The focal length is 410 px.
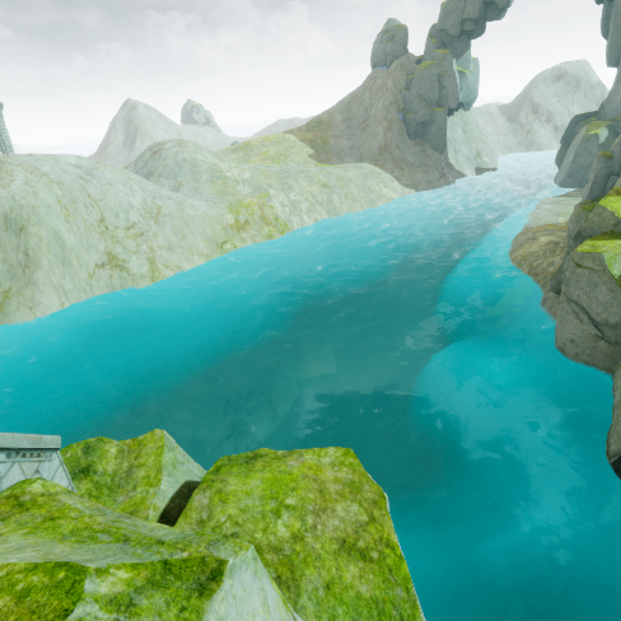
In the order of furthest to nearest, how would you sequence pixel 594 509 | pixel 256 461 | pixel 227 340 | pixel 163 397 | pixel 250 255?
pixel 250 255 > pixel 227 340 > pixel 163 397 > pixel 594 509 > pixel 256 461

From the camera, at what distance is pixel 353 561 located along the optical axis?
535 centimetres

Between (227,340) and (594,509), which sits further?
(227,340)

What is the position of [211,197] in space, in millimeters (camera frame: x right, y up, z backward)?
(-8656, 9863, -34570)

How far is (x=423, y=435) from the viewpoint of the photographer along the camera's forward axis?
19.0 m

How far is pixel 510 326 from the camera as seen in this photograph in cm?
2069

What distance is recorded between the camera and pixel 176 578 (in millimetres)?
3567

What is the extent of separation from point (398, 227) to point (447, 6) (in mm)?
28796

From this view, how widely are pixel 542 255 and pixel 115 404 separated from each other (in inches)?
988

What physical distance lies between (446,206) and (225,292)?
30.4 m

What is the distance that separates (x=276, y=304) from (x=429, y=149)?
32.3 metres

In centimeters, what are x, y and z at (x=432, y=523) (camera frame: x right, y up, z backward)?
(406, -717, -1440)

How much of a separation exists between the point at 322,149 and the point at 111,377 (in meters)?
40.4

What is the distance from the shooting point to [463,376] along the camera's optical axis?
19.0 meters

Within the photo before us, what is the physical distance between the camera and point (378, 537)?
5651mm

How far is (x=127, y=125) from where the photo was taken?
2935 inches

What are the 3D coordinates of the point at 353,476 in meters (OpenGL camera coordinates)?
(0.63, -2.53, -6.42)

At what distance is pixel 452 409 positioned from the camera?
61.2ft

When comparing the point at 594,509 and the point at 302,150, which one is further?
the point at 302,150

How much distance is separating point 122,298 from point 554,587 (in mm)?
25336

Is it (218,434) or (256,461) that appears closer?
(256,461)

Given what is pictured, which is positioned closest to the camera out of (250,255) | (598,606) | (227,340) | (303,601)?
(303,601)

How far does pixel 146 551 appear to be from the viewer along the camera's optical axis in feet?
12.7
